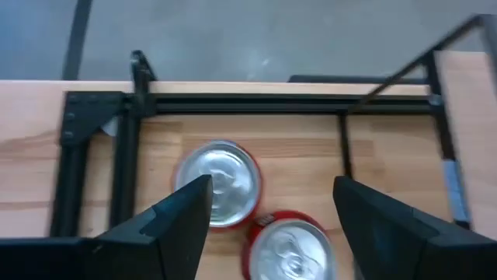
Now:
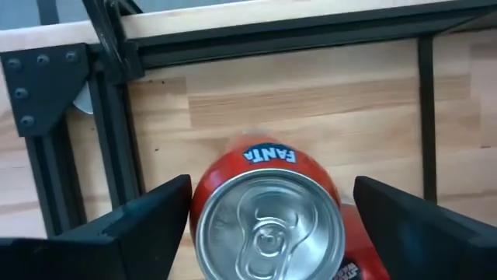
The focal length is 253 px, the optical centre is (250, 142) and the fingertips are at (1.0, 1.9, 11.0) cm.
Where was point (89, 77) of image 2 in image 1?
[118, 112]
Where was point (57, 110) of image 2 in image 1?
[89, 130]
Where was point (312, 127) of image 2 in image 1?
[265, 166]
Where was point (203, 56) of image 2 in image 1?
[198, 108]
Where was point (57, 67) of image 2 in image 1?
[101, 103]
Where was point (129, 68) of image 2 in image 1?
[147, 109]
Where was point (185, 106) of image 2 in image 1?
[178, 142]
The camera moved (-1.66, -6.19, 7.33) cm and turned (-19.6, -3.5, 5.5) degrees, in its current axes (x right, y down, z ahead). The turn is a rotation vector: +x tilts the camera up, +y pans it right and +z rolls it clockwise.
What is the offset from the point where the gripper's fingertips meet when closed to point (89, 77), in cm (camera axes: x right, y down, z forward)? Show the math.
In image 1: (118, 112)
Lens distortion: small
With the camera's turn undone = (118, 112) rotated by (19.6, 3.5, -5.5) degrees = (119, 33)
Shift in y = 33 - 77 = -44 px
Pixels from centre = 33 - 142 = -109 px
Depth = (focal length × move down - pixels from centre × move ahead) / shift = (253 × (-6.19) - (-109) × 7.33) / (-44) = (-1566.07 - (-798.97)) / (-44) = -767.1 / (-44) = 17.4 cm
Right of the camera ≈ -11.2 cm
Down from the camera ≈ -4.6 cm
From the fingertips = (right, down, depth) - fingertips = (-11.2, -4.6, 17.4) - (1.0, 1.9, 11.0) = (-12.2, -6.5, 6.4) cm
Would the fingertips close on that exact spot? no
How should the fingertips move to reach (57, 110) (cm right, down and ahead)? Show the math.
In image 1: (89, 130)
Lens distortion: small
With the camera's turn undone = (89, 130) rotated by (19.6, 3.5, -5.5) degrees = (96, 56)
Shift in y = 56 - 110 = -54 px
Pixels from centre = 56 - 142 = -86 px
Depth = (focal length × move down - pixels from centre × move ahead) / shift = (253 × (-6.19) - (-86) × 7.33) / (-54) = (-1566.07 - (-630.38)) / (-54) = -935.69 / (-54) = 17.3 cm
Right of the camera ≈ -13.4 cm
Down from the camera ≈ -2.2 cm
From the fingertips = (right, down, depth) - fingertips = (-13.4, -2.2, 17.3) - (1.0, 1.9, 11.0) = (-14.4, -4.1, 6.3) cm
Would the fingertips close on that exact spot? no
